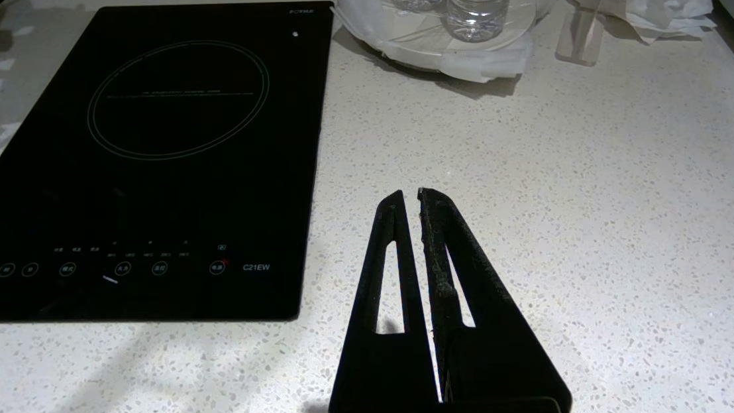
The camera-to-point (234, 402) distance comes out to 29 cm.
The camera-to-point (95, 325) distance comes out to 33 cm.
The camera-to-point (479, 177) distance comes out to 39 cm.
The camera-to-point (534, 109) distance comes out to 44 cm.
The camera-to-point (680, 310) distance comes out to 31 cm.
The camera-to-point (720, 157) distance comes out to 39 cm.
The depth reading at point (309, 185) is 39 cm.
